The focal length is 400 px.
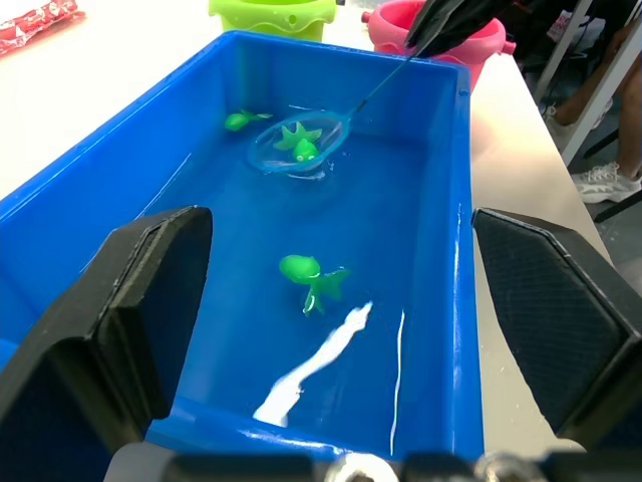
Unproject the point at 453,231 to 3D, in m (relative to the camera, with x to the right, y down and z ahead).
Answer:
(0.047, -0.002, 0.140)

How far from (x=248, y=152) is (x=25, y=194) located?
164 mm

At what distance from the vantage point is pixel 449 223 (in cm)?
14.9

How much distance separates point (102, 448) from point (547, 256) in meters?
0.080

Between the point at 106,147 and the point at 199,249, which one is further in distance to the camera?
the point at 106,147

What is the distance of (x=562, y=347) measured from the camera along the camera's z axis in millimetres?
66

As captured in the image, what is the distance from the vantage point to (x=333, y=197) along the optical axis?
0.874 ft

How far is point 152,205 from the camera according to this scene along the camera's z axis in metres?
0.249

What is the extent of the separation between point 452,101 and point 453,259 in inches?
6.10

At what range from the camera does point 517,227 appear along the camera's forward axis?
0.261ft

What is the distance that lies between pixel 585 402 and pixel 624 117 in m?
1.562

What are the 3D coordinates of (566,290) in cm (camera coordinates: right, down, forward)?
(4.0, 0.9, 6.5)

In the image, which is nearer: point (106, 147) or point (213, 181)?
point (106, 147)

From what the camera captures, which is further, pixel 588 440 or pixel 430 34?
pixel 430 34

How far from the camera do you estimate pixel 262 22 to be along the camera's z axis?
1.052 feet

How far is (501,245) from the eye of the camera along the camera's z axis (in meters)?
0.088

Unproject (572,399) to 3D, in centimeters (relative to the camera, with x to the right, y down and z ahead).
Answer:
(4.1, 2.6, 6.3)

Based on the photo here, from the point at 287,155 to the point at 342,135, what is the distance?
44 millimetres

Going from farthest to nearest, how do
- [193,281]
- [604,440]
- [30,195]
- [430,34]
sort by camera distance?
1. [430,34]
2. [30,195]
3. [193,281]
4. [604,440]

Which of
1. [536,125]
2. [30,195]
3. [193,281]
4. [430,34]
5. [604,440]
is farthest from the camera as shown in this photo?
[536,125]

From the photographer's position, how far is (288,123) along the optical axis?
31.0 cm

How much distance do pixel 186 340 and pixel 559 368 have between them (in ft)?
0.225

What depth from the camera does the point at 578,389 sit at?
0.204 ft
